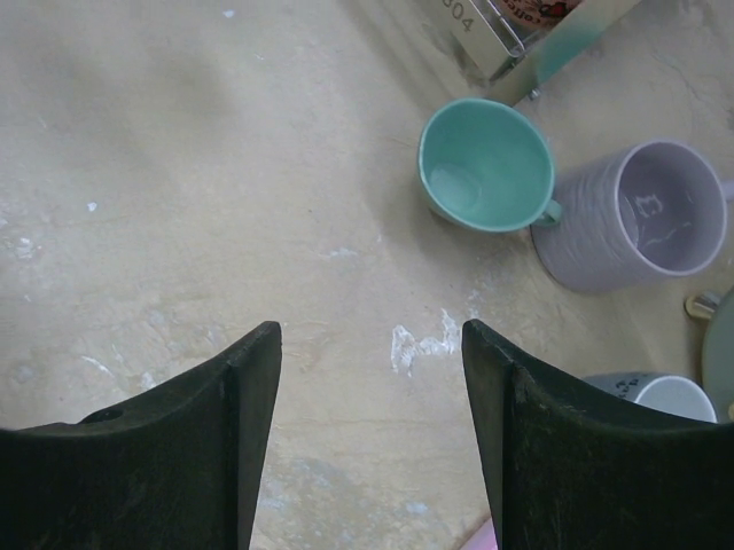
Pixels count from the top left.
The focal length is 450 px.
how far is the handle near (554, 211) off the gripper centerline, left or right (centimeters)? 12.4 right
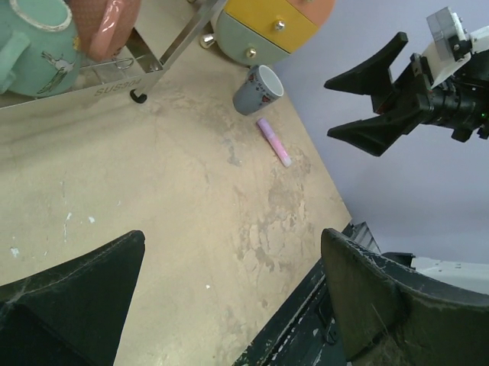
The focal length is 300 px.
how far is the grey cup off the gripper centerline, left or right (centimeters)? 3.7 right
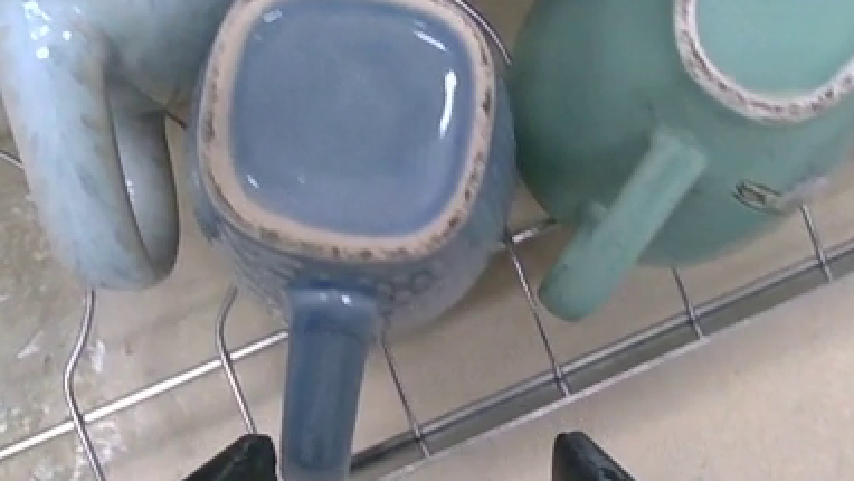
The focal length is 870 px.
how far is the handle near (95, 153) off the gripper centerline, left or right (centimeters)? 5.3 left
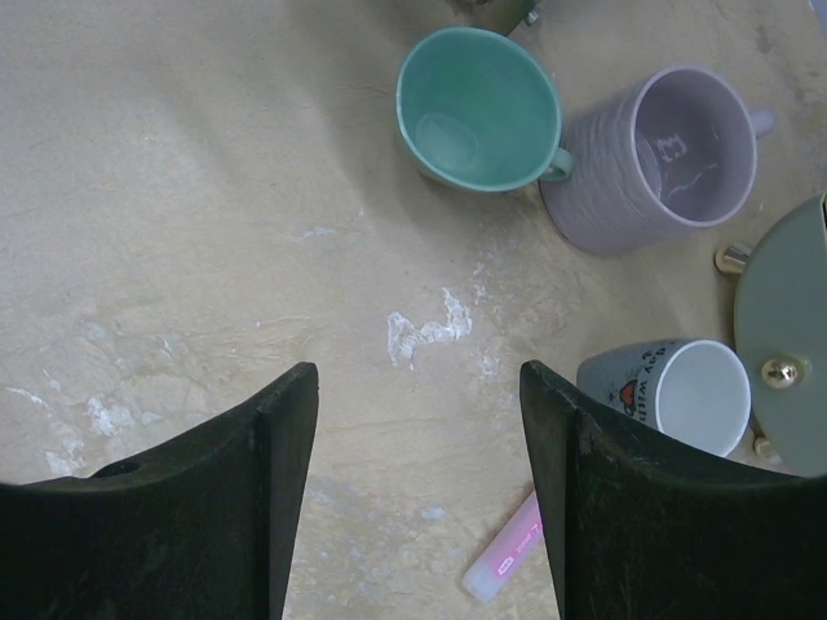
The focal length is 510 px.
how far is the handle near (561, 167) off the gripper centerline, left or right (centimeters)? 8.2 right
